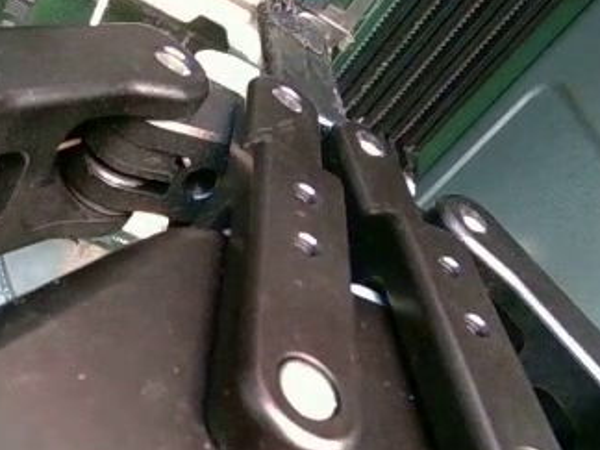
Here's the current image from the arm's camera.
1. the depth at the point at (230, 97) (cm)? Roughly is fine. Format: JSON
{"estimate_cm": 12}
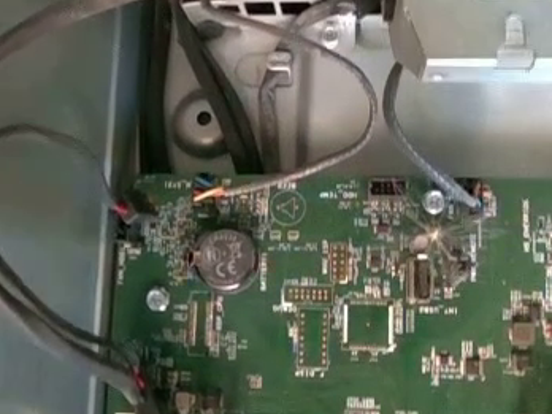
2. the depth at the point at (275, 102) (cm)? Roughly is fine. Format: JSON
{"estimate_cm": 24}
